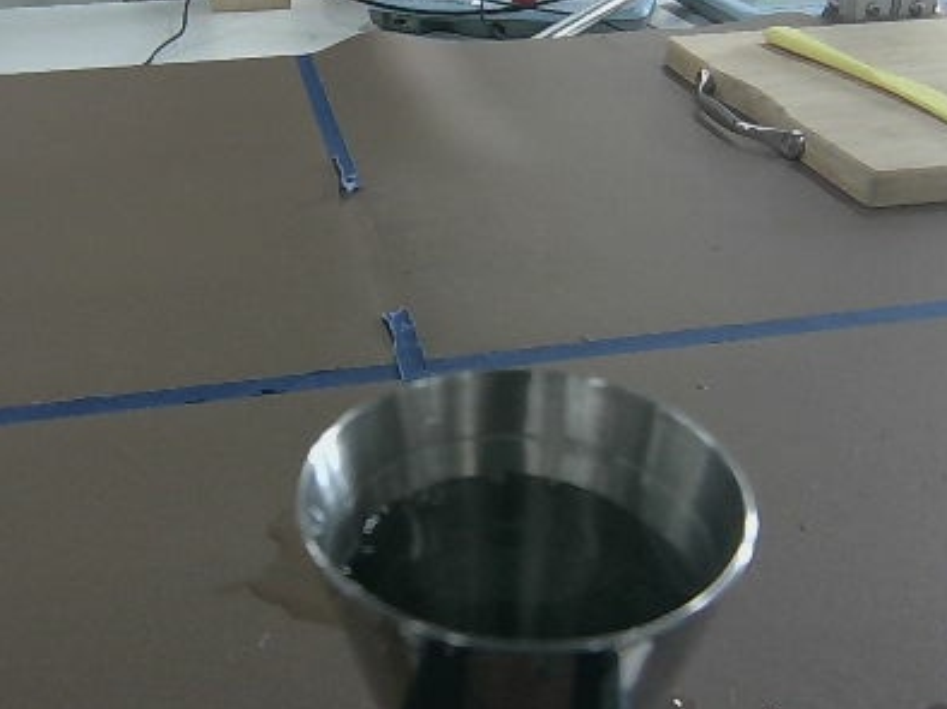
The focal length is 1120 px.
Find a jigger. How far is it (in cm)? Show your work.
Position in the image: (472, 505)
Edges: (363, 670), (746, 484)
Apparent span = √((746 - 363)² + (670 - 484)²) = 426 px
True span ≈ 6.2 cm
Depth = focal length × true span / apparent span = 1120 × 6.2 / 426 = 16.3 cm
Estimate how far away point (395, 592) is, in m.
0.17
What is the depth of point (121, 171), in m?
0.54
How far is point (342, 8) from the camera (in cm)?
129.6
